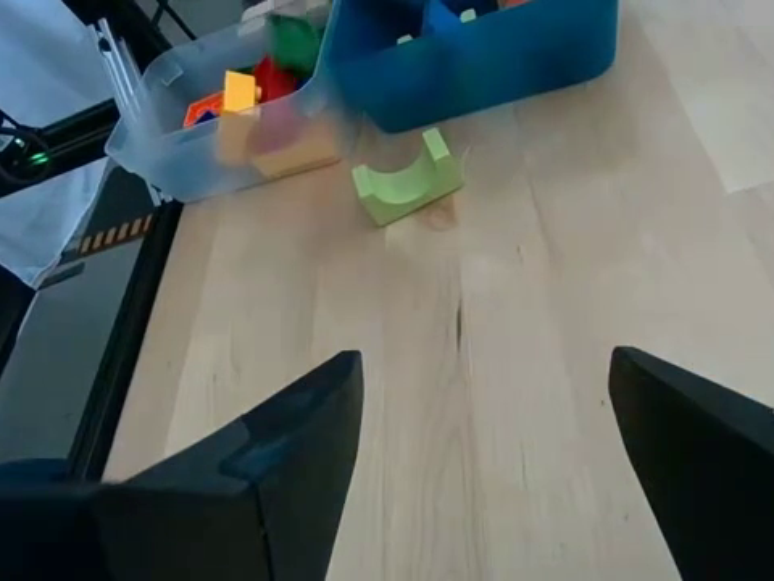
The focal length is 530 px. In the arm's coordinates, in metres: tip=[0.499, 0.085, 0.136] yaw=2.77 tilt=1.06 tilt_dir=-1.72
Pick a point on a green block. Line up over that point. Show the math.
Green block: at (405, 181)
Spot straight below the gripper: (582, 527)
Offset right in the image ≈ -0.071 m
Offset up in the image ≈ 0.201 m
Image right, in the arm's axes = (cos(yaw), sin(yaw)) = (cos(2.77), sin(2.77)) = (-0.932, 0.363)
Image up, in the arm's axes = (-sin(yaw), cos(yaw)) = (-0.363, -0.932)
Move = offset right × image right + offset up × image up = -0.071 × (-0.932, 0.363) + 0.201 × (-0.363, -0.932) = (-0.007, -0.213) m
Goal = tip + move = (0.499, 0.085) + (-0.007, -0.213) = (0.492, -0.128) m
Distance to move = √((-0.007)² + (-0.213)²) = 0.213 m
Lined up to begin with (within 0.02 m)? 0.213 ≥ 0.02, so no
